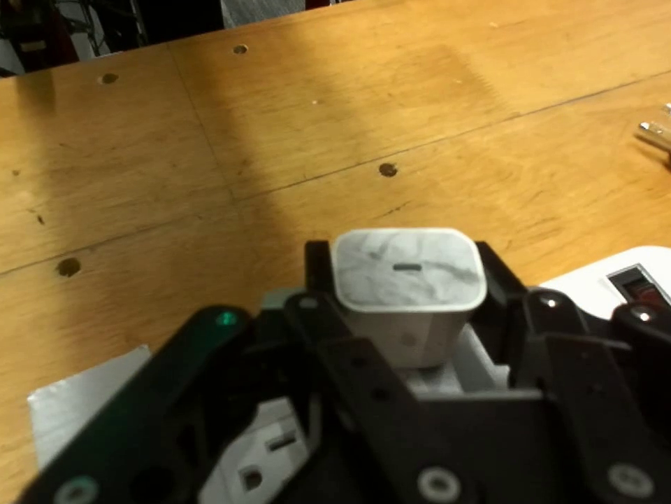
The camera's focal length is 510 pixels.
| the surface at 519,332 z-depth | 135 mm |
| the surface at 449,131 z-depth | 286 mm |
| the surface at 212,212 z-depth | 251 mm |
| the surface at 544,411 z-depth | 98 mm |
| the surface at 160,88 z-depth | 312 mm |
| the surface at 502,169 z-depth | 269 mm |
| d(the surface at 544,411, the surface at 304,67) | 277 mm |
| camera range to the surface at 304,67 | 325 mm |
